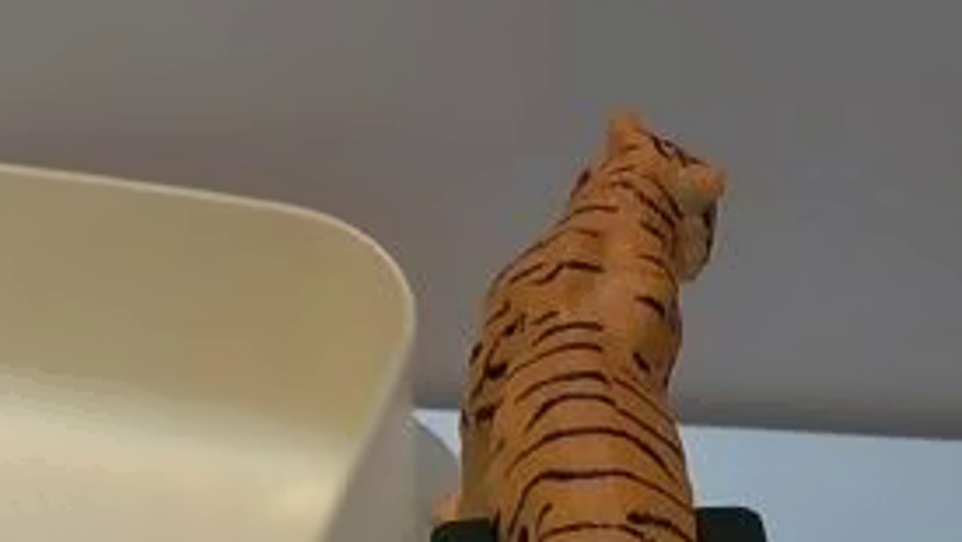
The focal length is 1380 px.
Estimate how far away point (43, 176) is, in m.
0.36
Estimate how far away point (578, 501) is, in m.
0.16
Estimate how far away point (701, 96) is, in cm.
33.5
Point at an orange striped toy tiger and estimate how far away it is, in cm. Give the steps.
Pixel: (592, 442)
Edge pixels: (463, 480), (690, 480)
Apparent size = 690 - 463 = 227 px
Actual size ~ 2.8 cm
Distance = focal length * actual size / apparent size = 1380 * 2.8 / 227 = 17.0 cm
